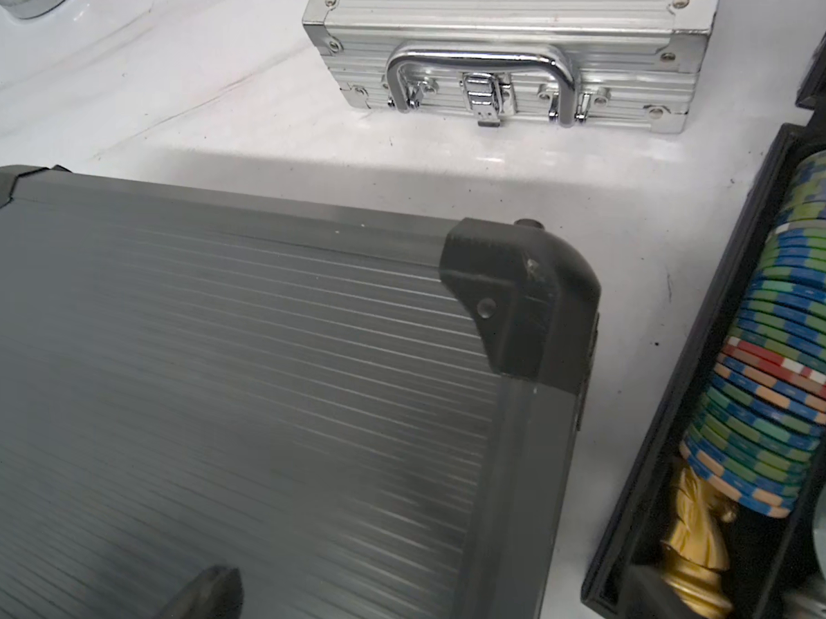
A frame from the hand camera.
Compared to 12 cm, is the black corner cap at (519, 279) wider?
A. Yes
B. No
B
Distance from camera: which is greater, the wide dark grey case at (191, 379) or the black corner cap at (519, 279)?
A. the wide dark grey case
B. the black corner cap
A
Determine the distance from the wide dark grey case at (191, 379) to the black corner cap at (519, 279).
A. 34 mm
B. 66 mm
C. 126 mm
C
